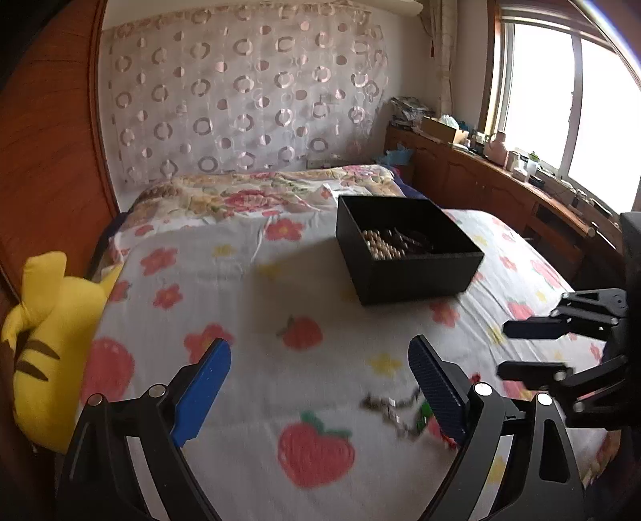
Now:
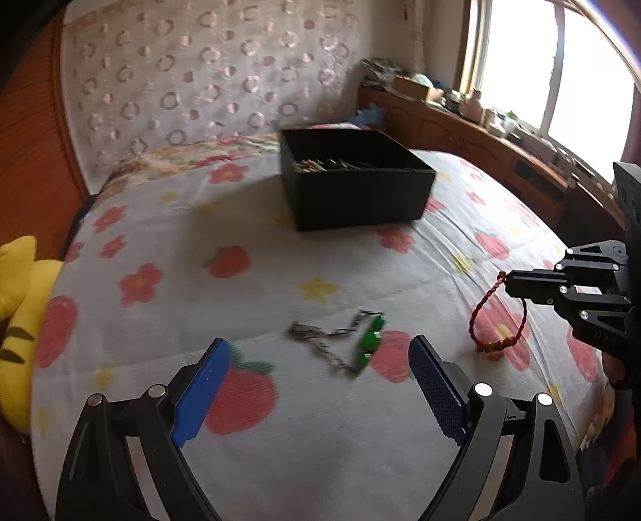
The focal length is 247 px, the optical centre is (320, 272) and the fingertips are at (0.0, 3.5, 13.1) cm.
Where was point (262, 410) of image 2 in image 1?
[343, 468]
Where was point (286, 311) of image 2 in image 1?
[360, 384]
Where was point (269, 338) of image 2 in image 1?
[347, 409]
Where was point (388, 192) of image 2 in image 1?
[444, 274]
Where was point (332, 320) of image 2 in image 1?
[397, 392]
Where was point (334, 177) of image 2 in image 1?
[405, 264]
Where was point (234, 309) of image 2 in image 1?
[314, 381]
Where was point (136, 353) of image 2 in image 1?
[215, 417]
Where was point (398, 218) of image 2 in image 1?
[447, 293]
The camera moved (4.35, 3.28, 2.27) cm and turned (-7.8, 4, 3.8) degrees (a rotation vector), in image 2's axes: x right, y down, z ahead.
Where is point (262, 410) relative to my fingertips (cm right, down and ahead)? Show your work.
Same point in image 1: (343, 468)
Lens distortion: too large to triangulate
Depth ≈ 11.2 cm
Right of the camera ≈ -3.0 cm
Down from the camera ≈ 7.2 cm
From the fingertips = (right, down, depth) - fingertips = (-3.0, 7.2, 11.2) - (0.0, 3.5, 13.1) = (-3.0, 3.7, -1.9) cm
Would the fingertips close on that exact spot? no
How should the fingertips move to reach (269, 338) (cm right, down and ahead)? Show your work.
Same point in image 1: (347, 409)
Lens distortion: too large to triangulate
Depth ≈ 14.2 cm
Right of the camera ≈ -3.0 cm
Down from the camera ≈ 4.0 cm
From the fingertips = (right, down, depth) - fingertips = (-3.0, 4.0, 14.2) - (0.0, 3.5, 13.1) = (-3.0, 0.5, 1.1) cm
Would the fingertips close on that exact spot? maybe
